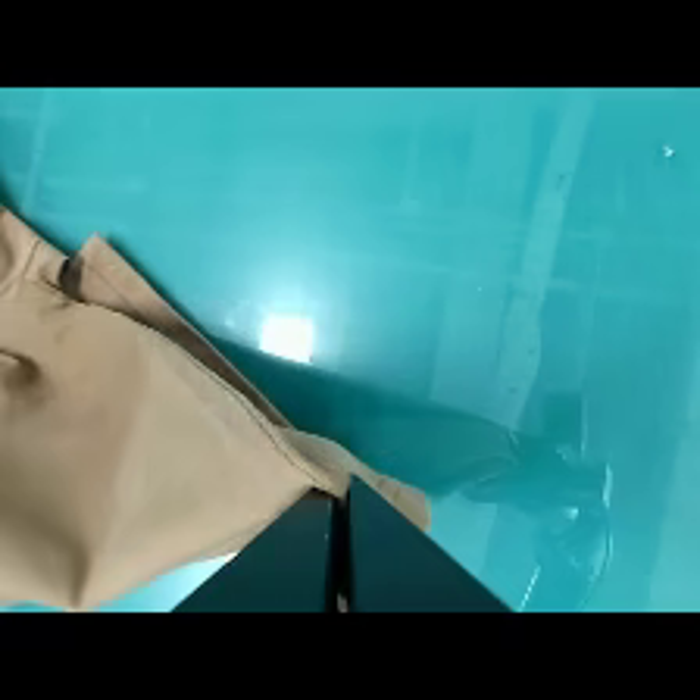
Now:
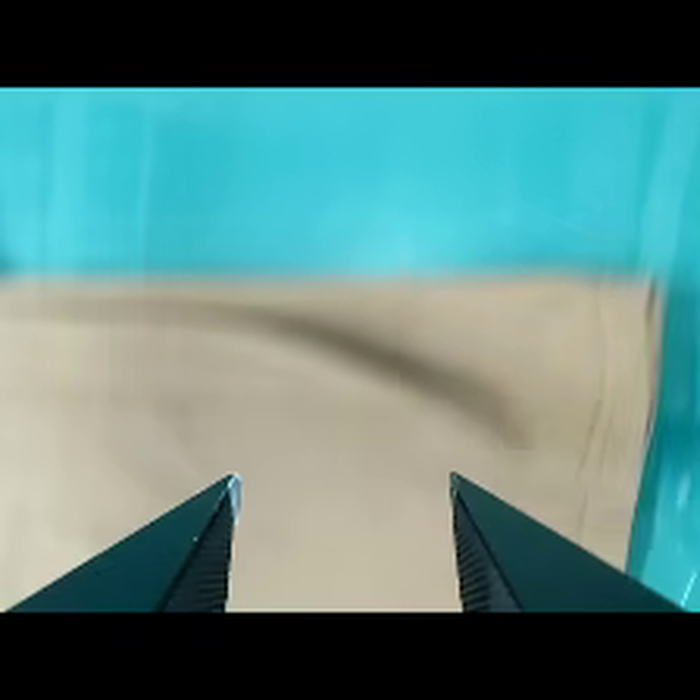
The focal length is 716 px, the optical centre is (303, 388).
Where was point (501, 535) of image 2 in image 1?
on the gripper
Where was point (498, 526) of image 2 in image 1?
on the gripper
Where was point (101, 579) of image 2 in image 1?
on the gripper
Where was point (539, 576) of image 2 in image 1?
on the gripper
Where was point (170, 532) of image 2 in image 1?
on the gripper
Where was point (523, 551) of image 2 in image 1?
on the gripper
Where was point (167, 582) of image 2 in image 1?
on the gripper
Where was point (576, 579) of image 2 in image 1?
on the gripper
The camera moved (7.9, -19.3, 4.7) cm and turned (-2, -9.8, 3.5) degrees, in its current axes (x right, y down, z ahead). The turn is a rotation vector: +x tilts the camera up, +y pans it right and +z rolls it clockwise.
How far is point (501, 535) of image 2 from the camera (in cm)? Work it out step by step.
In image 1: it moves with the camera, so can't triangulate
Depth by eye ~ 14.0 cm
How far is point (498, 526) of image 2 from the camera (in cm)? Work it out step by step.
In image 1: it moves with the camera, so can't triangulate
Depth by eye ~ 14.2 cm
